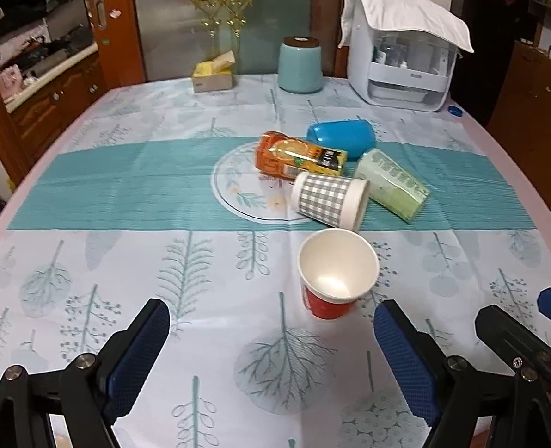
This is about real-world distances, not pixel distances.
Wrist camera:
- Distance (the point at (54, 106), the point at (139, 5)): 1053 millimeters
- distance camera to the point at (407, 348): 80 millimeters
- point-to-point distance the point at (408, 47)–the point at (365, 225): 494 millimeters
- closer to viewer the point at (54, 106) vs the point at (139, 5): the point at (139, 5)
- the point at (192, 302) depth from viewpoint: 286 millimeters
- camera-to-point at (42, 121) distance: 1077 millimeters
